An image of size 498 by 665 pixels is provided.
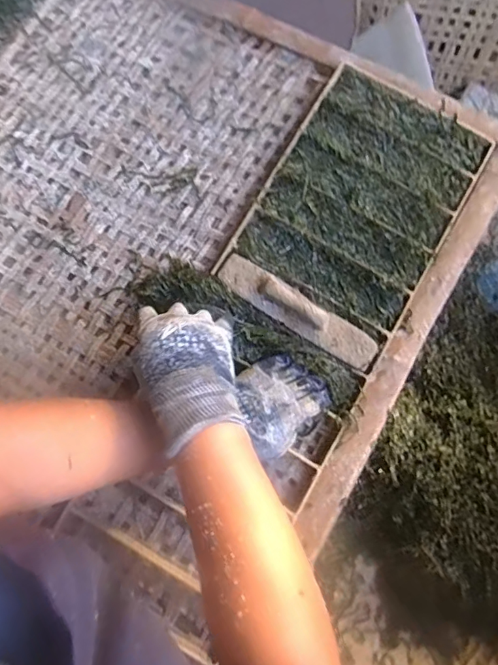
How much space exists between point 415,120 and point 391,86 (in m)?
0.063

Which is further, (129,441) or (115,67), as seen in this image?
(115,67)

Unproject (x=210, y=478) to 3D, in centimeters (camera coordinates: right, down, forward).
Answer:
(-2.9, 11.0, 35.5)

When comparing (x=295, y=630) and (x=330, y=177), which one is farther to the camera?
(x=330, y=177)

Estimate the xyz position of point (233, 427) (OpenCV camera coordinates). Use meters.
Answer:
(-0.012, 0.075, 0.373)

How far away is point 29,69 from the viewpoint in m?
0.690

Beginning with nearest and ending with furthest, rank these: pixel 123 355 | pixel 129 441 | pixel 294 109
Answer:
pixel 129 441 → pixel 123 355 → pixel 294 109

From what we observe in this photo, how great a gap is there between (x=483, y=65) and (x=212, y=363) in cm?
84.3

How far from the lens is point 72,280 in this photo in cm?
61.5

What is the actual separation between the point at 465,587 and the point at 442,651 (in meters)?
0.096

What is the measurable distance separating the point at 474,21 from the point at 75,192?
2.469 ft

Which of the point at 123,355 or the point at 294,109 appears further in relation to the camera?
the point at 294,109

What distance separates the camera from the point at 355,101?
0.632 metres

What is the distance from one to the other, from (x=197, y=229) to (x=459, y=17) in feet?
2.140

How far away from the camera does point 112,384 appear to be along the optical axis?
57.1 centimetres

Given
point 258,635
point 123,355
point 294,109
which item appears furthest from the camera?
point 294,109

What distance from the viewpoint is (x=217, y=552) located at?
33.4 cm

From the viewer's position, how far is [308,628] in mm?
307

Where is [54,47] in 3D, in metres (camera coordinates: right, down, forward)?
(-0.289, -0.423, 0.698)

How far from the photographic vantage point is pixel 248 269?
0.572 m

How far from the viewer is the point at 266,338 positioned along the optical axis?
0.550 m

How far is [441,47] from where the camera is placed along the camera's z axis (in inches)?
34.77

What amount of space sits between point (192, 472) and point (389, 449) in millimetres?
372
